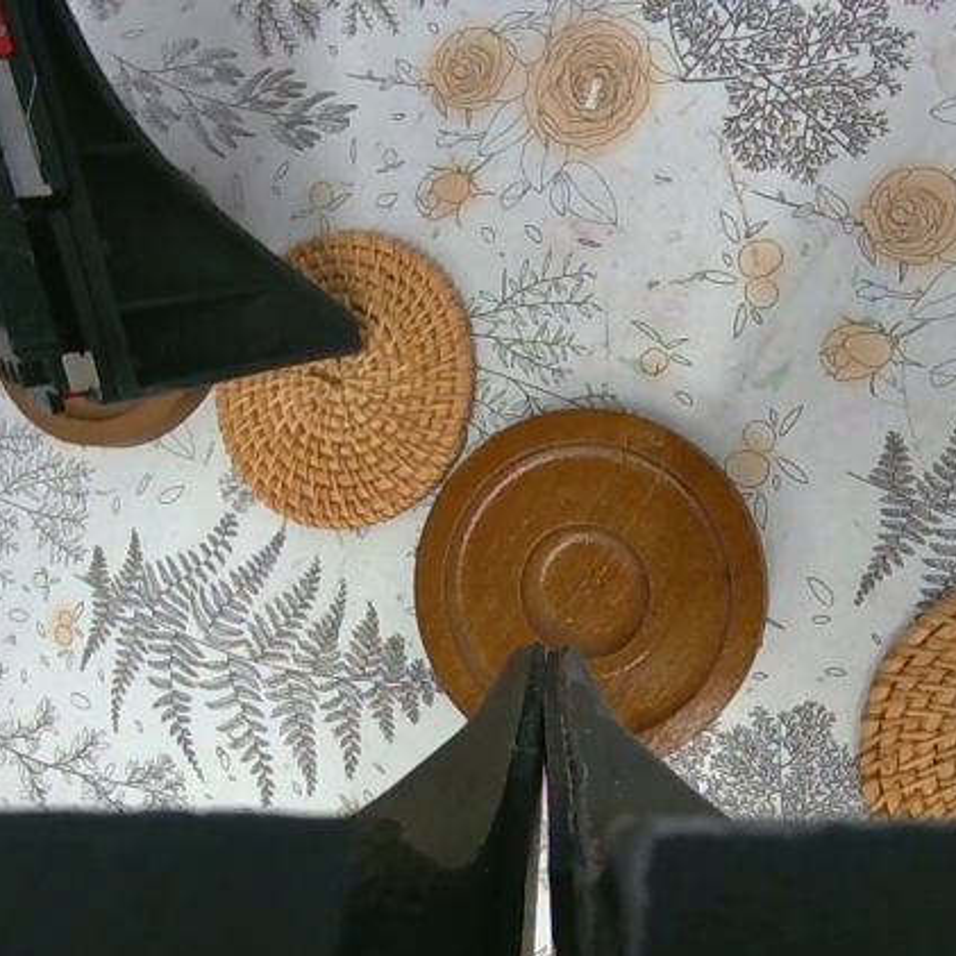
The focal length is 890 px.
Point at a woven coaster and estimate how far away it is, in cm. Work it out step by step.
Position in the image: (339, 443)
Opposite edges: (290, 515), (422, 256)
Apparent size = √((422 − 290)² + (515 − 256)²) = 291 px
Real size ≈ 9.7 cm
Depth = focal length × real size ÷ apparent size = 890 × 9.7 ÷ 291 = 29.7 cm
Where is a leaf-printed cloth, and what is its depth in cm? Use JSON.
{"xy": [923, 255], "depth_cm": 24.3}
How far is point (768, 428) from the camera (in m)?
0.258
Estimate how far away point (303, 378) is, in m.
0.300
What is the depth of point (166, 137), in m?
0.322
